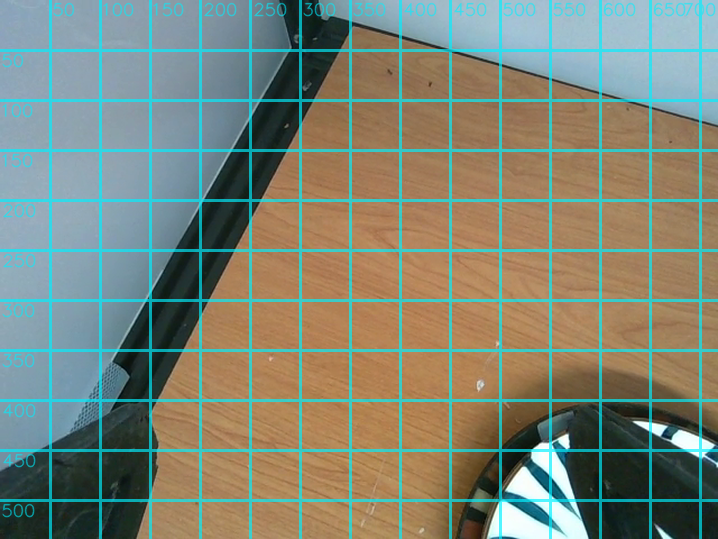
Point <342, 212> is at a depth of 38 cm.
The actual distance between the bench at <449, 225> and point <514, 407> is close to 15 cm.
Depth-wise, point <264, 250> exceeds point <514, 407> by 5 cm.
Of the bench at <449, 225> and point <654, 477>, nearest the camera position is point <654, 477>.
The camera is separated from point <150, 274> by 40 cm.
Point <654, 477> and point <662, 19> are 39 cm apart.
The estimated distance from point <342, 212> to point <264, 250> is 7 cm.
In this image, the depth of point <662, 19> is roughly 33 cm.
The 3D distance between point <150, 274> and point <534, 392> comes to 34 cm.
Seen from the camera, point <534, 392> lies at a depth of 32 cm.
